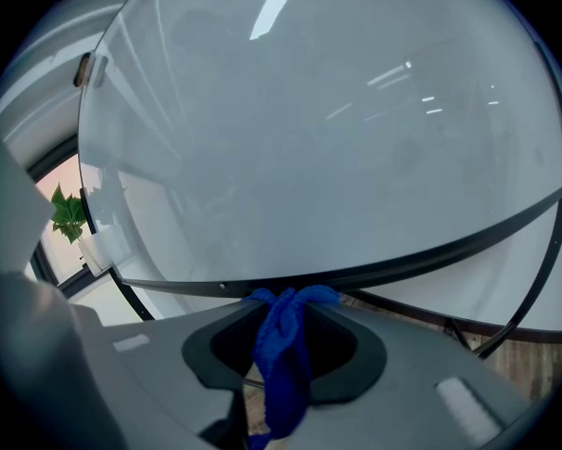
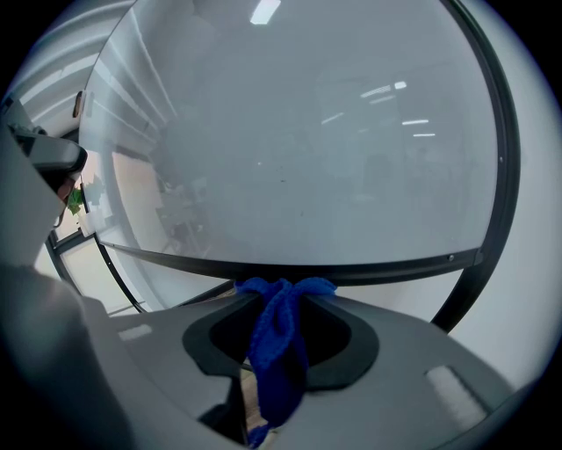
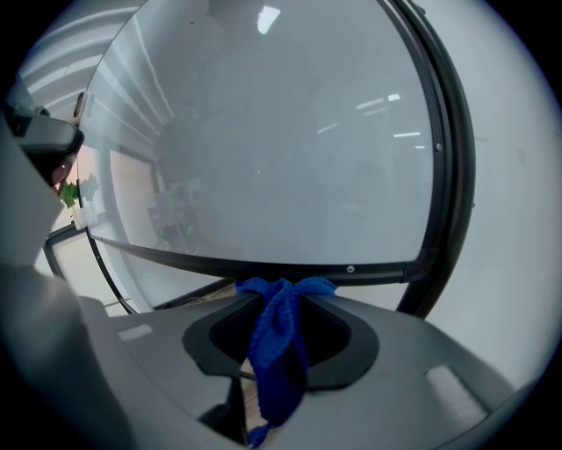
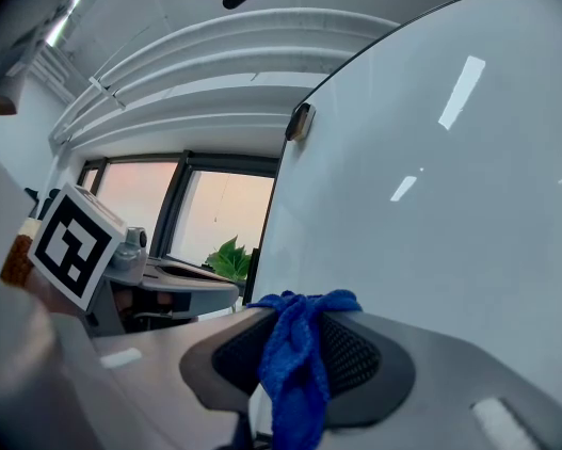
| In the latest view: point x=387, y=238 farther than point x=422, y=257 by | 36 millimetres |
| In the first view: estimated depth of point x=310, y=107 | 55 millimetres |
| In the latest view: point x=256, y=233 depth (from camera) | 1024 millimetres |
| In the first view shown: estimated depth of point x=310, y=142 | 63 millimetres |
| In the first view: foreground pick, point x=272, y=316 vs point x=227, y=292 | point x=272, y=316 |
